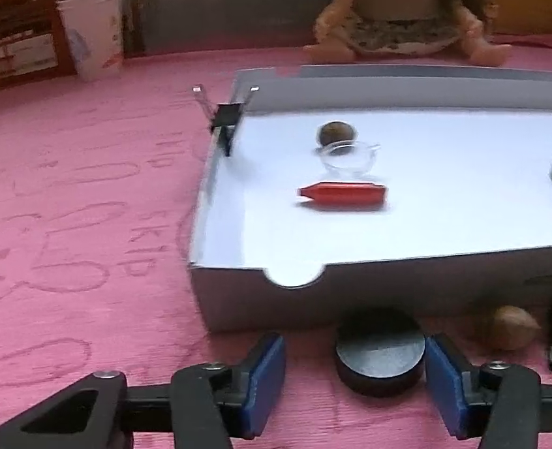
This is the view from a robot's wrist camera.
[request] What distance separates the nut at (511,327) from the camera?
(A) 34.8 centimeters (B) 16.1 centimeters (C) 7.5 centimeters
[reply] (B) 16.1 centimeters
[request] Who's closer to the camera, the white shallow tray at (257,285) or pixel (327,125)?
(A) pixel (327,125) (B) the white shallow tray at (257,285)
[reply] (B) the white shallow tray at (257,285)
[request] In this picture, how far from the camera is the black puck at (379,360)?
(A) 15.8 centimeters (B) 9.0 centimeters
[reply] (A) 15.8 centimeters
